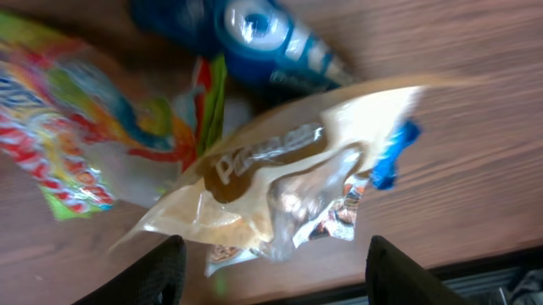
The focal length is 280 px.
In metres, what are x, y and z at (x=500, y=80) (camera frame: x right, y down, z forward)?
(0.163, -0.053, 0.195)

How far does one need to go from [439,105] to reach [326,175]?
0.119 metres

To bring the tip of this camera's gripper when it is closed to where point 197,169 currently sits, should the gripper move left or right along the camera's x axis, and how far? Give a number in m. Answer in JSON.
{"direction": "left", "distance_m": 0.036}

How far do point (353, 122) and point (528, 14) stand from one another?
0.142 metres

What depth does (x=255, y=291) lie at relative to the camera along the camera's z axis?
0.364m

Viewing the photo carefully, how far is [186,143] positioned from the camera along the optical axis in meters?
0.146

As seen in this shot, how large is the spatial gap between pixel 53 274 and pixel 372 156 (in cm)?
35.4

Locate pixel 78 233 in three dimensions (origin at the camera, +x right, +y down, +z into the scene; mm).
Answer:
(-185, 76, 259)

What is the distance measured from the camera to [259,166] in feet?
0.439

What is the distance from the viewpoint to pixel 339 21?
0.161 metres

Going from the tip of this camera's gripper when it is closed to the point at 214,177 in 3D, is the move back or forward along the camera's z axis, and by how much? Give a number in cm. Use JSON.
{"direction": "forward", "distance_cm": 4.1}

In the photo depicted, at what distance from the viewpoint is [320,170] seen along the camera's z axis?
5.81 inches

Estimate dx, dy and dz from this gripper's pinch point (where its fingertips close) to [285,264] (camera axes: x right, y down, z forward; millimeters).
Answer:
(16, 99, 233)

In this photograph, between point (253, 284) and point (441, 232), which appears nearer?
point (441, 232)

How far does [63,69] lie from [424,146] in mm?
250

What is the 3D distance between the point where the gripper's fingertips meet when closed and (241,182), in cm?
4.8

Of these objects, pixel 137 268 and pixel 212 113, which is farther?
pixel 212 113

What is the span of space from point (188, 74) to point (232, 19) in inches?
2.53

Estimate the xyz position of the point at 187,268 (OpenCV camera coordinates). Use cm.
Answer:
(-9.9, 13.2, 31.5)

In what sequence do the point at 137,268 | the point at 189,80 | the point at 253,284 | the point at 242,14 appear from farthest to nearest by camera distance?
the point at 253,284 → the point at 189,80 → the point at 242,14 → the point at 137,268

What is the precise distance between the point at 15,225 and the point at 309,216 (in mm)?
265

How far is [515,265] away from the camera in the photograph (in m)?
0.363

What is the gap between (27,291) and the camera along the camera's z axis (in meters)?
0.314

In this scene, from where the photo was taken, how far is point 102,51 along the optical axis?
0.159 m

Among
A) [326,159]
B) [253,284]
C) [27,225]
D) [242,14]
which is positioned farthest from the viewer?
[253,284]

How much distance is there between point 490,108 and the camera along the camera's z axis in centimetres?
21.0
